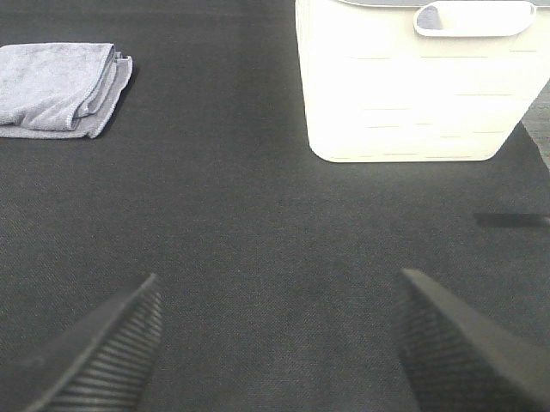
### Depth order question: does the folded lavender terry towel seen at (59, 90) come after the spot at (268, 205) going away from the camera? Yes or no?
yes

